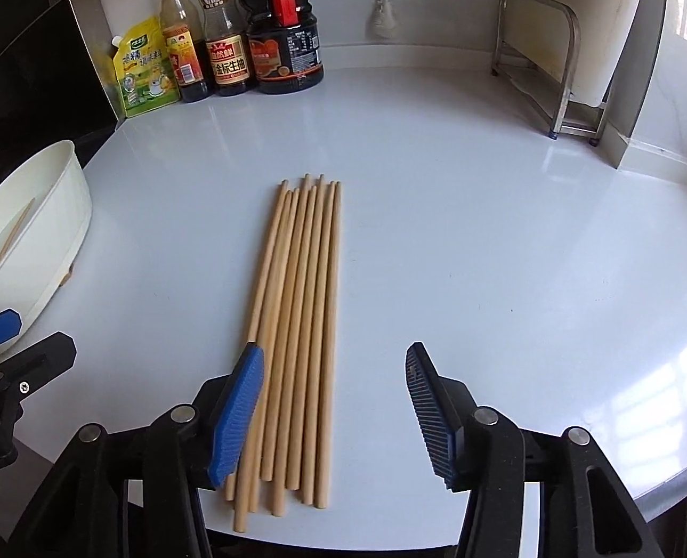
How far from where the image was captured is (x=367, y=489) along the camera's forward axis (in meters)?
0.14

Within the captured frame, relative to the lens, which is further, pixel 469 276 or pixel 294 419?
pixel 469 276

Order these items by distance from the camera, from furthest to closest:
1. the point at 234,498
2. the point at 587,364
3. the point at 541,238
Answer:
the point at 541,238, the point at 587,364, the point at 234,498

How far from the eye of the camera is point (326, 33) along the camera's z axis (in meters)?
0.41

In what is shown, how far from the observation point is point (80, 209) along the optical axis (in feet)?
0.82

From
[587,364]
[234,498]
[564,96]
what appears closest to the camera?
[234,498]

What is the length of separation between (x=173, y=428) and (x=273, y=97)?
0.45 metres

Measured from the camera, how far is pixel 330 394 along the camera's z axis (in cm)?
17.1

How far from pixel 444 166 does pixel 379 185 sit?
69 millimetres

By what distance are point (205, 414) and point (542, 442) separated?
0.09 meters

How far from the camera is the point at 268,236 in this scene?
23.7 centimetres

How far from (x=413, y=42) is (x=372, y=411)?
1.722ft

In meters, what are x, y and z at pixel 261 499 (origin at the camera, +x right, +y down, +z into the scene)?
(-0.042, 0.116, 0.140)

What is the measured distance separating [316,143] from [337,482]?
300 millimetres

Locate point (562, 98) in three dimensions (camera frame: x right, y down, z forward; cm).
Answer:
(25.0, -20.3, 26.7)

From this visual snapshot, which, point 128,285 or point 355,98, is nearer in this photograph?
point 128,285

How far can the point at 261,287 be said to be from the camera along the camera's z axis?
0.689 ft

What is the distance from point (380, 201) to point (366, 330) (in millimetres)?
114

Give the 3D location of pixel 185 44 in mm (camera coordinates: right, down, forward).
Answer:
(-234, -353, 355)

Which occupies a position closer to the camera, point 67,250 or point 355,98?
point 67,250

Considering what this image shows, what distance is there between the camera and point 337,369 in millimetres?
183

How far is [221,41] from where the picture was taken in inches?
13.89

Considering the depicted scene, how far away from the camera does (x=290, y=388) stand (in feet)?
0.56
